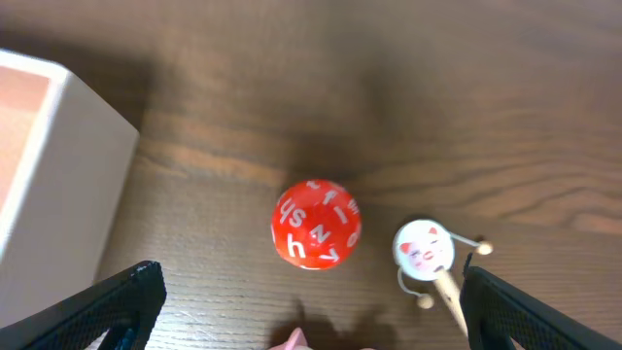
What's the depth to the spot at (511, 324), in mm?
Around 72 millimeters.
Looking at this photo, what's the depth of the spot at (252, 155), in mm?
The camera is 264 millimeters from the spot at (252, 155).
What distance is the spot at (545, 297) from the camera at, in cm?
28.5 centimeters, roughly.
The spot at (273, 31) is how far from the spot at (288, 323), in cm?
Straight line: 25.2 centimeters.
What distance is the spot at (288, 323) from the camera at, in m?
Close to 0.243 meters.
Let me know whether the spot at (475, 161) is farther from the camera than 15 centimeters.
Yes
